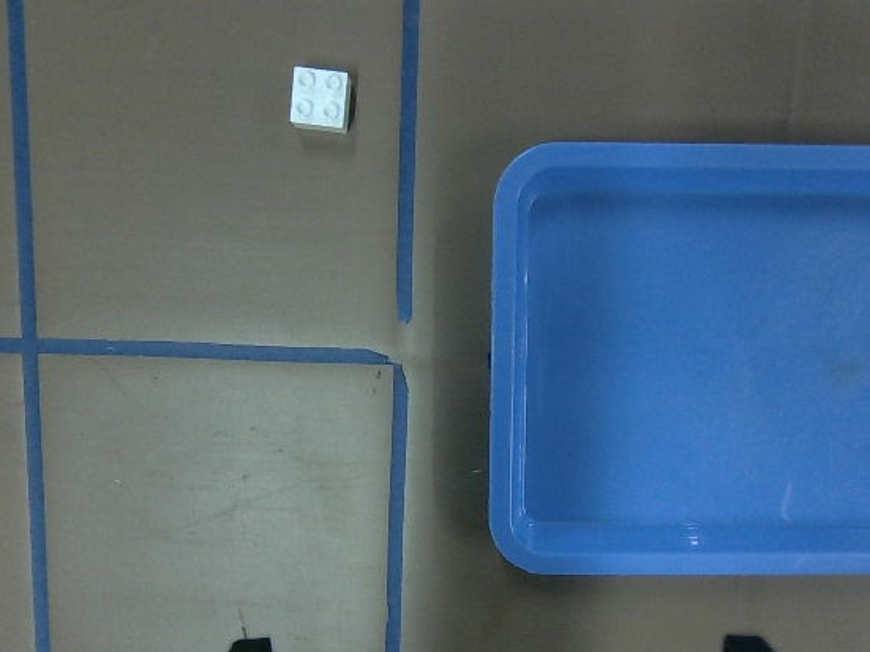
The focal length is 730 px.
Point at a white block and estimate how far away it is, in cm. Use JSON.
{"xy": [319, 103], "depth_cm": 43.5}
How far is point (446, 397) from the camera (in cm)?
48.0
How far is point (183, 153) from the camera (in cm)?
45.6
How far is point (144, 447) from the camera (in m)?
0.483
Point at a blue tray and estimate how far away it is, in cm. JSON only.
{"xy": [719, 371], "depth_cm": 47.8}
